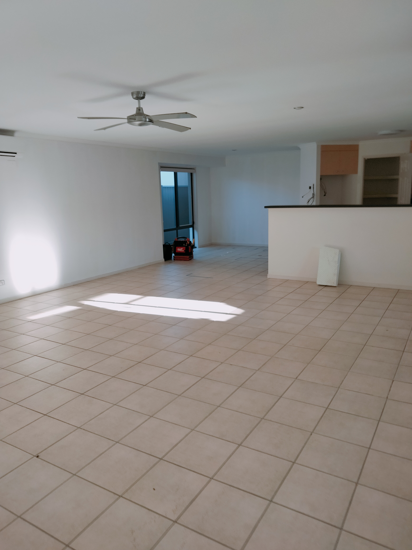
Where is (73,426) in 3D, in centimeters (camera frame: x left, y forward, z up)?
(86, 262, -98)

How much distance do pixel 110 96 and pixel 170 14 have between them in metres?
1.82

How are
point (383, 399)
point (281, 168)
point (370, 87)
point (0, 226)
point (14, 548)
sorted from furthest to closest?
point (281, 168), point (0, 226), point (370, 87), point (383, 399), point (14, 548)

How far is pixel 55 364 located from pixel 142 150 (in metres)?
5.44

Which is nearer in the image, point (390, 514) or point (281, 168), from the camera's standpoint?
point (390, 514)

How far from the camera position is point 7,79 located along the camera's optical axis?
3254 mm

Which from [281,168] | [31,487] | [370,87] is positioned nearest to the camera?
[31,487]

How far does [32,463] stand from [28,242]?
4323 mm

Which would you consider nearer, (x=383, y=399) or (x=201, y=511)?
(x=201, y=511)

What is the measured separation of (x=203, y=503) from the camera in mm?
1940

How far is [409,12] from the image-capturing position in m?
2.26

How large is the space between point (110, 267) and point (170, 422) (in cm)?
522

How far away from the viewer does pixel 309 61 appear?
9.95ft

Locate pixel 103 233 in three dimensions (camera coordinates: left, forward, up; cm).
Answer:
(184, 722, 74)

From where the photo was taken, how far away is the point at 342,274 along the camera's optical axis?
6.12 metres

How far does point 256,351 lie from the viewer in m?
3.71

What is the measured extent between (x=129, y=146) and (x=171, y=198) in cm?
225

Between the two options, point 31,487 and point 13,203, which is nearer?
point 31,487

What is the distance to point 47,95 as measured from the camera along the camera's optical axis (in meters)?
3.76

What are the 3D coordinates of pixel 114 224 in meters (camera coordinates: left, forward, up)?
(1.68, 7.45, 0.93)

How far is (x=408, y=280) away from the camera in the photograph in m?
5.68

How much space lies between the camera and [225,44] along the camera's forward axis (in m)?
2.63

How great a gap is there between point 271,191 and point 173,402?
7873 millimetres
